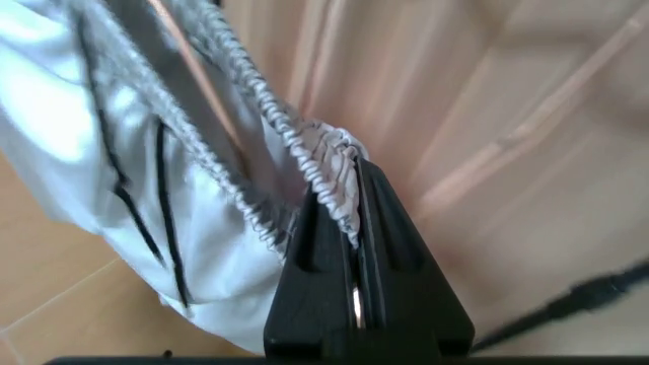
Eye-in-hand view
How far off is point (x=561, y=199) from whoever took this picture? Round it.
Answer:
Around 60cm
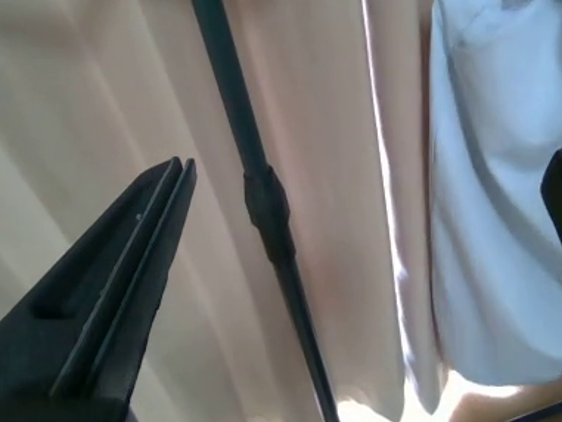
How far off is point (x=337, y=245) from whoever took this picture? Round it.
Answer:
Around 74cm
